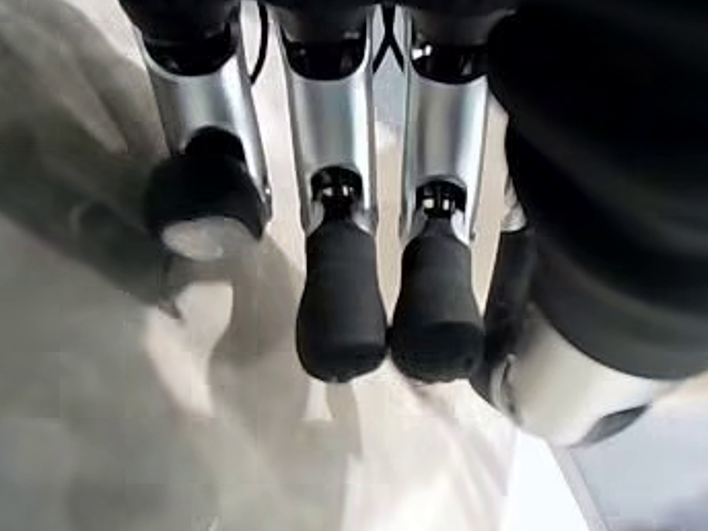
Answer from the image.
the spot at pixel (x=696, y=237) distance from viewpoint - 6.2 centimetres
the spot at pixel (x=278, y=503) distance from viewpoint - 11.9 centimetres
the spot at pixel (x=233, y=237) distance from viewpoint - 11.8 centimetres
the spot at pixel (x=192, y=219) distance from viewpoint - 11.5 centimetres
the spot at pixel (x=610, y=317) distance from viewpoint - 7.8 centimetres
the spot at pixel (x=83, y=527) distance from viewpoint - 8.6 centimetres
